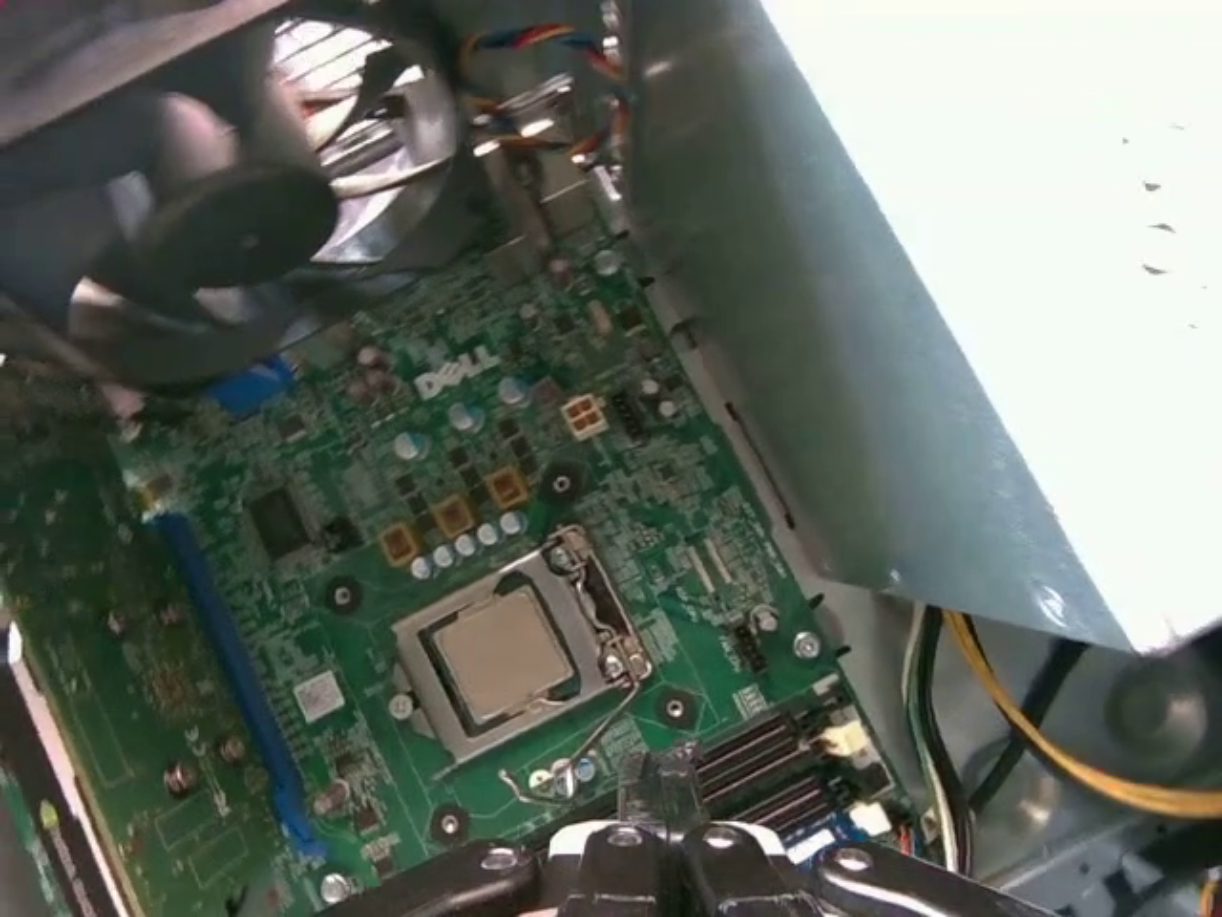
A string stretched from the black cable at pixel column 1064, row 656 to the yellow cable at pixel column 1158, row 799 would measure 3 inches.
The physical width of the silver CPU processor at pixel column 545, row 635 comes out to 2 inches.
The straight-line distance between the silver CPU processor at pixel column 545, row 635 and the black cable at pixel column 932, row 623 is 4 inches.
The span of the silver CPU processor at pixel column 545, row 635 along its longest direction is 3 inches.
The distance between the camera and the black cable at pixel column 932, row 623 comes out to 8 inches.
